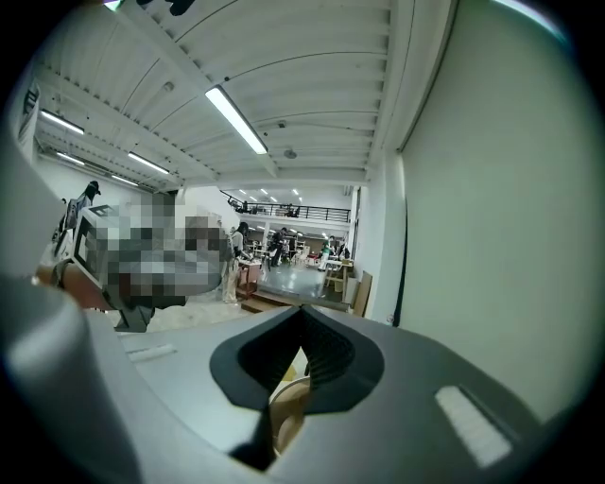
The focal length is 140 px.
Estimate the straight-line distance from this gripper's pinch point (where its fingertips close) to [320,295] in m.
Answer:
2.905

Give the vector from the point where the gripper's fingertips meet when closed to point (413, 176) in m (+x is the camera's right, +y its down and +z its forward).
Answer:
(1.139, -0.652, 1.075)

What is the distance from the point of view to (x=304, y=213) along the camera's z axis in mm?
4935

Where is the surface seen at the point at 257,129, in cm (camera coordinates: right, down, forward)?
(-68.7, -161.3, 185.3)

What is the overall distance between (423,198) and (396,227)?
1.462ft

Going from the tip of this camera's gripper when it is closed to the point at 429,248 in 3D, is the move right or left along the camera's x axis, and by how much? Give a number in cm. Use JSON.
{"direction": "right", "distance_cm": 99.3}

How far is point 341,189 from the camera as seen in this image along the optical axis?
14.336 feet

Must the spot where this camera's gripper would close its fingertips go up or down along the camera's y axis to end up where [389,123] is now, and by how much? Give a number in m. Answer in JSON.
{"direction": "up", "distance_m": 1.302}

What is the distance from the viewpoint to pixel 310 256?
474.7 centimetres

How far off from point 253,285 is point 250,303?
550 mm

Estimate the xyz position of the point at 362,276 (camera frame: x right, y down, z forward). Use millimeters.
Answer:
(994, 686, 2214)

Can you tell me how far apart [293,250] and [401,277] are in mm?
3630

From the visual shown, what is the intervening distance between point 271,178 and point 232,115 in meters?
1.770

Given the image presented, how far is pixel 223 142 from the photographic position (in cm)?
215.1

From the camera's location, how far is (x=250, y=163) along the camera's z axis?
287.7 centimetres

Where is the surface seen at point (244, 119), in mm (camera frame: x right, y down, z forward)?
(-681, -1357, 1341)

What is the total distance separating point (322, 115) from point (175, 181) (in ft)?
15.715

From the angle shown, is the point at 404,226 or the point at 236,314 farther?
the point at 236,314

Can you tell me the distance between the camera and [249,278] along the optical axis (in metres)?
2.668

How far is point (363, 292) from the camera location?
6.197 feet

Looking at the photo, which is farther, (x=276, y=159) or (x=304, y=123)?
(x=276, y=159)

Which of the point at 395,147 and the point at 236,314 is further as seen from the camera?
the point at 236,314

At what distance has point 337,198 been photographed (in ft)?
14.959

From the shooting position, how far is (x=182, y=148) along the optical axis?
7.325ft

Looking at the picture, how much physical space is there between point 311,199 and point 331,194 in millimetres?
695

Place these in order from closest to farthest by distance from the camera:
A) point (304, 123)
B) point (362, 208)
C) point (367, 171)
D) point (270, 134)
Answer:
1. point (304, 123)
2. point (270, 134)
3. point (367, 171)
4. point (362, 208)

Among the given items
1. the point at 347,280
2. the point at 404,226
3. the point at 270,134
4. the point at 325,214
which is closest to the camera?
the point at 404,226
